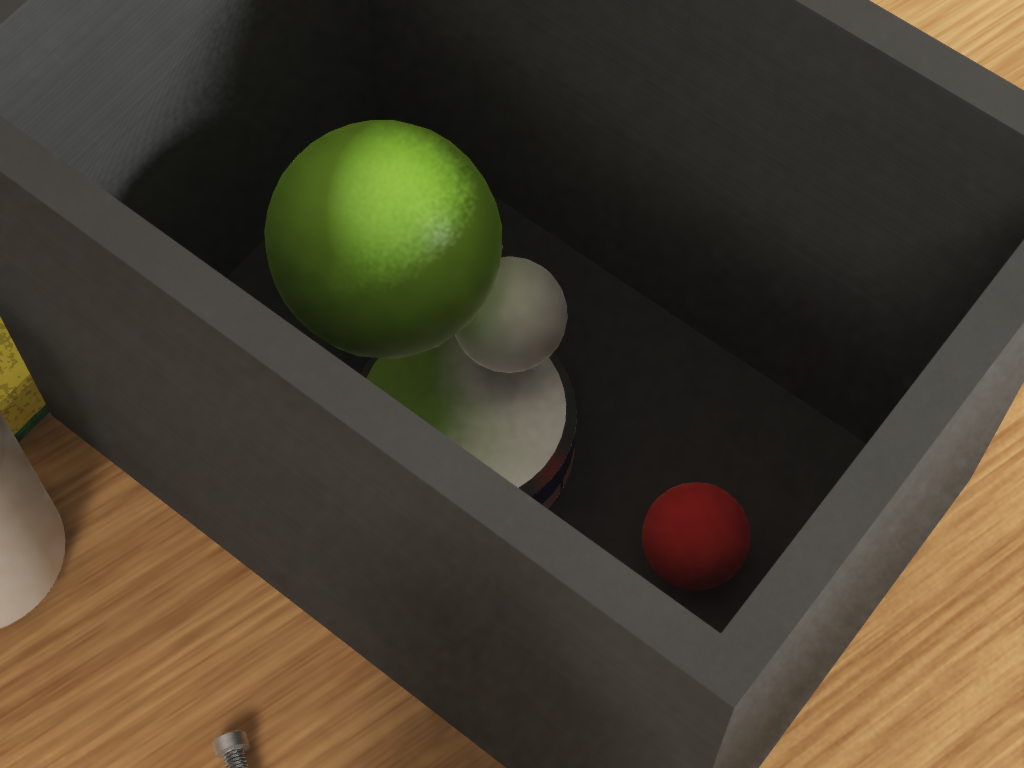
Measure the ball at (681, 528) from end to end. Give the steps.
True span ≈ 3.9 cm
Edge pixels: (648, 512), (744, 560)
Apparent span = √((744 - 648)² + (560 - 512)²) = 107 px
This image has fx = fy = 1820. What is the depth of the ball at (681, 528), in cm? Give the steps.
Depth = focal length · true span / apparent span = 1820 · 3.9 / 107 = 66.3 cm
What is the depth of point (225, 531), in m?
0.668
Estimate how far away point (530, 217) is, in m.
0.754
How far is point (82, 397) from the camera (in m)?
0.657
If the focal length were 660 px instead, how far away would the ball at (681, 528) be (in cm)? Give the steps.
Depth = focal length · true span / apparent span = 660 · 3.9 / 107 = 24.1 cm
